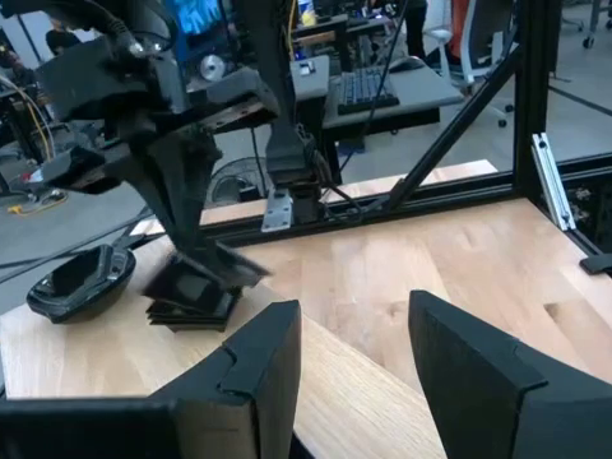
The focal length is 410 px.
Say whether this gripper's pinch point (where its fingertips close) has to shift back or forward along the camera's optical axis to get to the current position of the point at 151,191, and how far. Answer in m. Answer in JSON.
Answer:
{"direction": "forward", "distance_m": 0.186}

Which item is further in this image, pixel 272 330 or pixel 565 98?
pixel 565 98

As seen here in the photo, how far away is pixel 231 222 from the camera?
0.778m

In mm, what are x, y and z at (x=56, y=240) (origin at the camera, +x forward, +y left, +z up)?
(2947, 1777, -77)

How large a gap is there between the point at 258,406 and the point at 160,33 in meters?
0.319

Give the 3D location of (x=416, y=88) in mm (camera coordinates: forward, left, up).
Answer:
(1085, -291, 371)

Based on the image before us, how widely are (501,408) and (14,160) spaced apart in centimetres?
482.7

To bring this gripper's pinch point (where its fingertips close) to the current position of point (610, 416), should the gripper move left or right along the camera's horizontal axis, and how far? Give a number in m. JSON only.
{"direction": "right", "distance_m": 0.020}

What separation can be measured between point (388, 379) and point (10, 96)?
4.391 m

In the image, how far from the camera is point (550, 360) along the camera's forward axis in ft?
0.217

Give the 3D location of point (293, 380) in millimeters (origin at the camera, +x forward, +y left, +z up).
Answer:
(90, 3, -33)

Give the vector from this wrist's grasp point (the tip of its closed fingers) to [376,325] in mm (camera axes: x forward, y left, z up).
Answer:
(373, -71, -93)

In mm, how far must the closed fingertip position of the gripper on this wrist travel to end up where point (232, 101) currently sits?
205

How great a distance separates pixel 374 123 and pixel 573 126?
2368 mm

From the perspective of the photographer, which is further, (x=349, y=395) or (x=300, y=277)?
(x=300, y=277)

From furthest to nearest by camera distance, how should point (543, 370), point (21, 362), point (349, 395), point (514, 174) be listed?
point (514, 174)
point (21, 362)
point (349, 395)
point (543, 370)

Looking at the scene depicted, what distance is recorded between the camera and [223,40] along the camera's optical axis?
1.211 metres

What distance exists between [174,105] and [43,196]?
400.0 cm

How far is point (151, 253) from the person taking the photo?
2.363ft

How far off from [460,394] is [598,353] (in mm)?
407

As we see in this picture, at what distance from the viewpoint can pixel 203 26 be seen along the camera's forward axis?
1.111 meters

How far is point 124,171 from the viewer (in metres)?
0.296

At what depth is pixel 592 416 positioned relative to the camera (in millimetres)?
44

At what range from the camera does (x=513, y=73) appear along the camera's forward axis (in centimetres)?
57.6

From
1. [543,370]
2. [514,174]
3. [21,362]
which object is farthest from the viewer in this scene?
[514,174]

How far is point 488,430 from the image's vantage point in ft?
0.216

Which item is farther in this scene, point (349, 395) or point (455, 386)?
point (349, 395)
